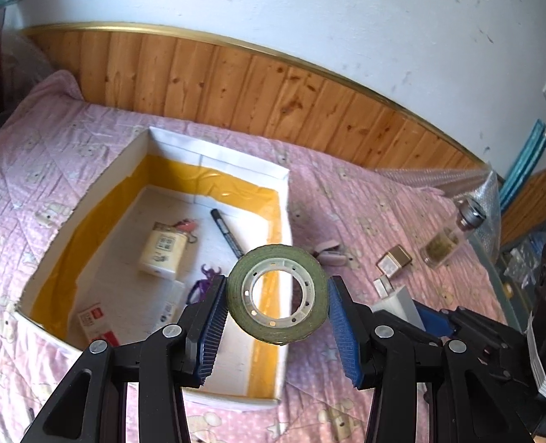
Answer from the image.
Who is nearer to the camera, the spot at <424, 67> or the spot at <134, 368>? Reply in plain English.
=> Closer: the spot at <134, 368>
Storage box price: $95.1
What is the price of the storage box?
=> The storage box costs $95.1.
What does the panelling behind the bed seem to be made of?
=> It seems to be made of wood.
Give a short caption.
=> Gripper holding tape above a bed
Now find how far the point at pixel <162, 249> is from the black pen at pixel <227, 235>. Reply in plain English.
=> I'd say 0.106 m.
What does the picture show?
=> A black gripper holds a roll of tape over a pink patterned bed cover, where a white box with several small items inside sits among other loose objects.
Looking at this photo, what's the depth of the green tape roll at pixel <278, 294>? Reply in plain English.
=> Approximately 0.255 m.
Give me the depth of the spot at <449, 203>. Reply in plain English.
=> Maybe 0.807 m.
